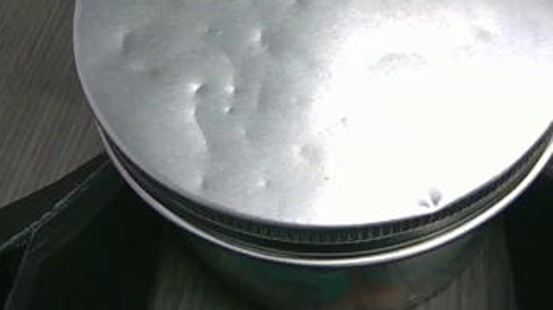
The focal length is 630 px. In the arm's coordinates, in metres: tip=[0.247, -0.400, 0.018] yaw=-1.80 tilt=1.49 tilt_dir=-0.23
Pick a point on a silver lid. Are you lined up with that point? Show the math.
Silver lid: pixel (340, 61)
Spot straight below the gripper: (337, 148)
Offset right in the image ~ 0.005 m
Offset up in the image ~ -0.016 m (measured parallel to the ground, though from here the point appears above the landing spot)
Image right, in the arm's axes = (cos(yaw), sin(yaw)) = (cos(-1.80), sin(-1.80)) = (-0.227, -0.974)
Image up, in the arm's axes = (-sin(yaw), cos(yaw)) = (0.974, -0.227)
Move = offset right * image right + offset up * image up = 0.005 * (-0.227, -0.974) + (-0.016) * (0.974, -0.227) = (-0.017, -0.001) m
New position = tip + move = (0.247, -0.400) + (-0.017, -0.001) = (0.230, -0.401) m
Length of the move = sqrt((-0.017)**2 + (-0.001)**2) = 0.017 m
Lined up (within 0.02 m)? 0.017 < 0.02, so yes
